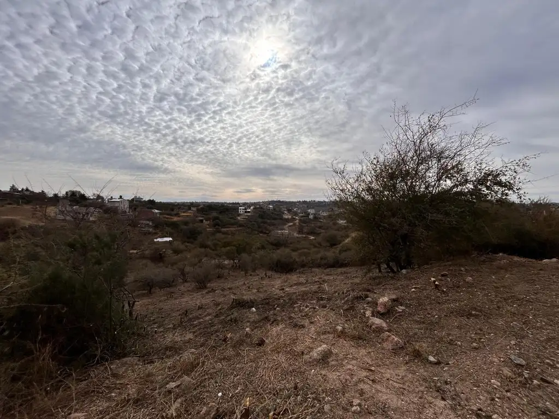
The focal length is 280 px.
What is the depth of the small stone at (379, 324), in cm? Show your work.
Endpoints: (368, 322), (387, 327)
True size ~ 27.6 cm
Apparent size = sqrt((387 - 368)**2 + (327 - 322)**2) = 20 px
Depth = focal length * true size / apparent size = 280 * 27.6 / 20 = 386.4 cm
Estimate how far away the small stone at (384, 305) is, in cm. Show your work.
Endpoints: (384, 296), (384, 313)
True size ~ 26.4 cm
Apparent size = 313 - 296 = 17 px
Depth = focal length * true size / apparent size = 280 * 26.4 / 17 = 434.8 cm
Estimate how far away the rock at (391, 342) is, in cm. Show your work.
Endpoints: (380, 335), (403, 347)
True size ~ 30.7 cm
Apparent size = sqrt((403 - 380)**2 + (347 - 335)**2) = 26 px
Depth = focal length * true size / apparent size = 280 * 30.7 / 26 = 330.6 cm
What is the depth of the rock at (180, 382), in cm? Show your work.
Endpoints: (165, 388), (191, 378)
True size ~ 26.8 cm
Apparent size = sqrt((191 - 165)**2 + (388 - 378)**2) = 28 px
Depth = focal length * true size / apparent size = 280 * 26.8 / 28 = 268.0 cm
